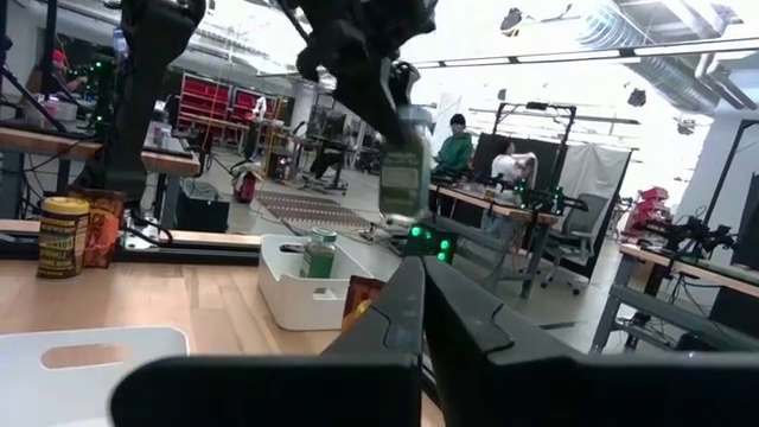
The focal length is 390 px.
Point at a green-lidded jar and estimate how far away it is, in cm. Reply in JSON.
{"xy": [320, 248], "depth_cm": 62.9}
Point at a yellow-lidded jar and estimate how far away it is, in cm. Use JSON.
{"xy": [64, 221], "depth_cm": 51.1}
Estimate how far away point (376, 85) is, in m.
0.325
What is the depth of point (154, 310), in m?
0.511
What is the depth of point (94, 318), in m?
0.459
